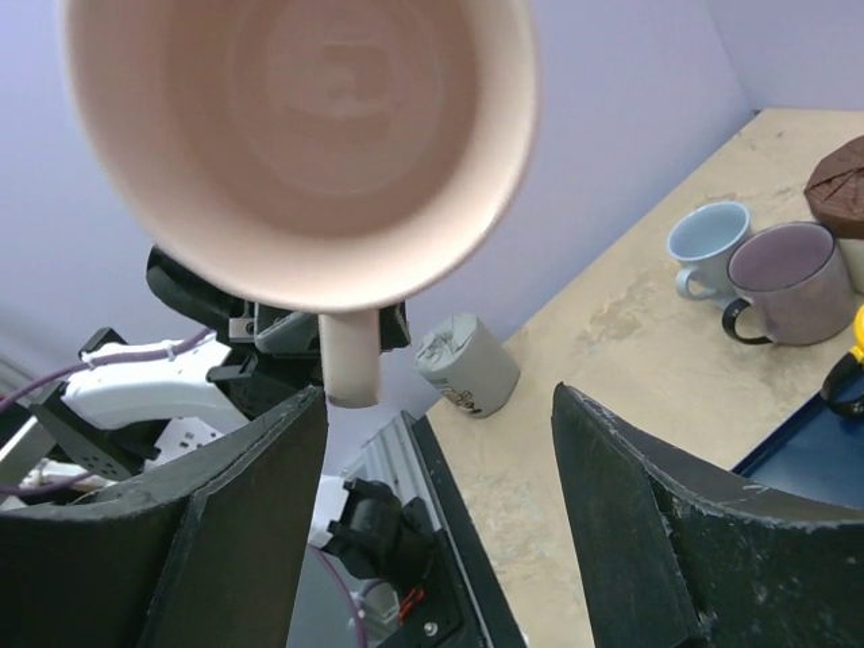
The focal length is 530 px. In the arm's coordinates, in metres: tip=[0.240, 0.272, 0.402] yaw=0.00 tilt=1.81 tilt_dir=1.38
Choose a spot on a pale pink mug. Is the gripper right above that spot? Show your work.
Pale pink mug: pixel (319, 154)
Where the gripper would land: (437, 396)
Offset right in the picture ≈ 0.011 m (measured parallel to the ground, though from here the point appears left of the landing spot)
Offset up in the picture ≈ 0.033 m
Picture right, in the arm's axes = (cos(yaw), sin(yaw)) = (cos(0.00), sin(0.00)) = (1.000, 0.000)
Picture up, in the arm's axes = (-sin(yaw), cos(yaw)) = (0.000, 1.000)
Move = offset right × picture right + offset up × picture up = 0.011 × (1.000, 0.000) + 0.033 × (0.000, 1.000) = (0.011, 0.033) m
New position = tip + move = (0.240, 0.272) + (0.011, 0.033) = (0.251, 0.305) m
Distance to move = √(0.011² + 0.033²) = 0.035 m
Lined up (within 0.02 m)? 0.035 ≥ 0.02, so no
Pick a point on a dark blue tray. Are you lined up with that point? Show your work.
Dark blue tray: pixel (812, 458)
Where the gripper would land: (437, 396)
Offset right in the picture ≈ 0.103 m
Offset up in the picture ≈ 0.196 m (measured parallel to the ground, though from here the point appears below the landing spot)
Picture right, in the arm's axes = (cos(yaw), sin(yaw)) = (cos(0.00), sin(0.00)) = (1.000, 0.000)
Picture up, in the arm's axes = (-sin(yaw), cos(yaw)) = (0.000, 1.000)
Move = offset right × picture right + offset up × picture up = 0.103 × (1.000, 0.000) + 0.196 × (0.000, 1.000) = (0.103, 0.196) m
New position = tip + move = (0.240, 0.272) + (0.103, 0.196) = (0.343, 0.468) m
Distance to move = √(0.103² + 0.196²) = 0.221 m
Lined up (within 0.02 m)? 0.221 ≥ 0.02, so no
